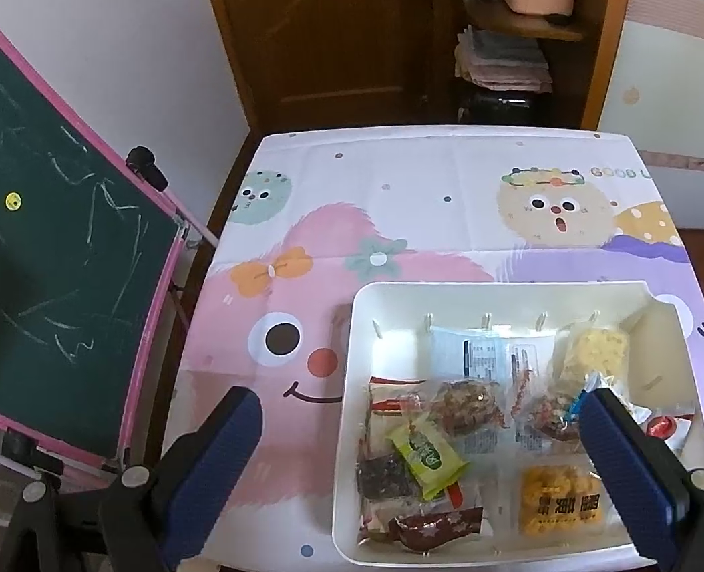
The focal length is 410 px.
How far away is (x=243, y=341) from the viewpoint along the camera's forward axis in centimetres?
47.5

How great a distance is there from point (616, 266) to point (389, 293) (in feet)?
0.99

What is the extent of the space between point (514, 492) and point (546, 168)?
18.57 inches

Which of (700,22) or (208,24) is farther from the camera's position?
(208,24)

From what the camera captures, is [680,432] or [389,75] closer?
[680,432]

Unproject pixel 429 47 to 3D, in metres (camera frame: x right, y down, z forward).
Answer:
(0.276, -0.945, 1.414)

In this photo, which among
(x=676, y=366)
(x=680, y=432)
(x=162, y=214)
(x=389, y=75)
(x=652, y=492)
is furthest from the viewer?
(x=389, y=75)

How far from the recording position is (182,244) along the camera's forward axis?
79.3 cm

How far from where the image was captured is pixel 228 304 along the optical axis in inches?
20.06

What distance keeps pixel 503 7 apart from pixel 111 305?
3.852ft

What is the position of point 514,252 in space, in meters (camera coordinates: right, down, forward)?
(0.200, -0.042, 0.479)

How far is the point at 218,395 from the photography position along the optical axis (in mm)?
442

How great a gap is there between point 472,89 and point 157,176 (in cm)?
99.1

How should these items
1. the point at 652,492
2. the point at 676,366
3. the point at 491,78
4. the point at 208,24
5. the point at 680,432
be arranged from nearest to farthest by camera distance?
the point at 652,492 < the point at 680,432 < the point at 676,366 < the point at 491,78 < the point at 208,24

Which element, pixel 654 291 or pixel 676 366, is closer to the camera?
pixel 676 366

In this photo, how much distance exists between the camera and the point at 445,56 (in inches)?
54.96

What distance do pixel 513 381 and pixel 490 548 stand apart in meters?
0.16

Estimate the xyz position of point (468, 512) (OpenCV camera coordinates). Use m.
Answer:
(0.089, 0.188, 0.292)

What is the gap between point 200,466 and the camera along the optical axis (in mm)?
81

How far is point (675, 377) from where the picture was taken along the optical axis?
294mm

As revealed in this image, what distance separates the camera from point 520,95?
3.703 ft

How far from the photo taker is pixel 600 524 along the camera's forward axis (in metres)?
0.26

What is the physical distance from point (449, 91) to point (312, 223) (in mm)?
1267
